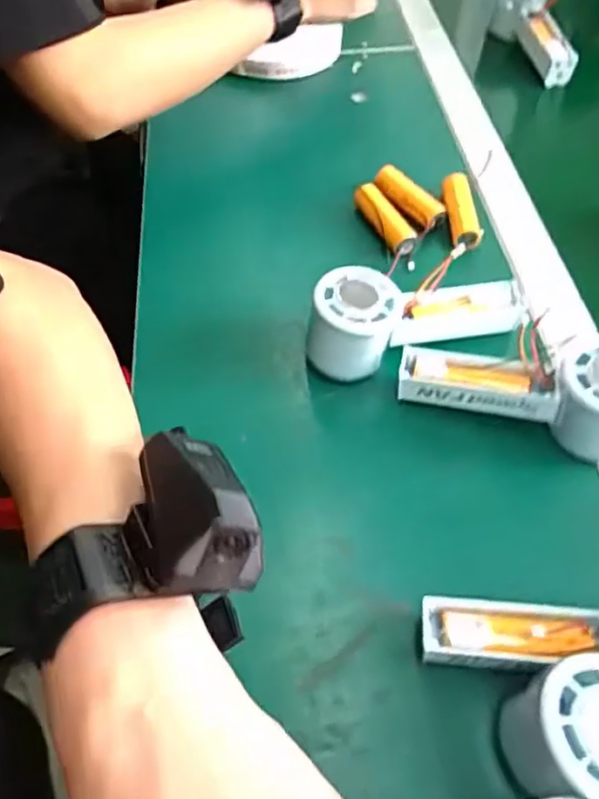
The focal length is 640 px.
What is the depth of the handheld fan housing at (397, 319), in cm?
44.6
